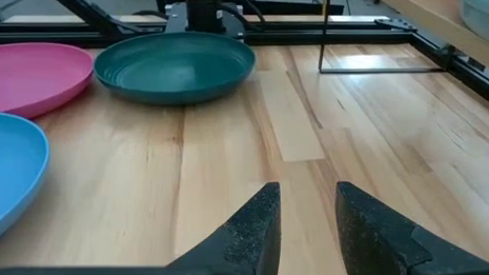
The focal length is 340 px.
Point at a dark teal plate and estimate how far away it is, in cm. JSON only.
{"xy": [180, 69], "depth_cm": 46.7}
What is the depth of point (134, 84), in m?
0.420
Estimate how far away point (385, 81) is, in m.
0.470
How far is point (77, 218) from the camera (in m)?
0.252
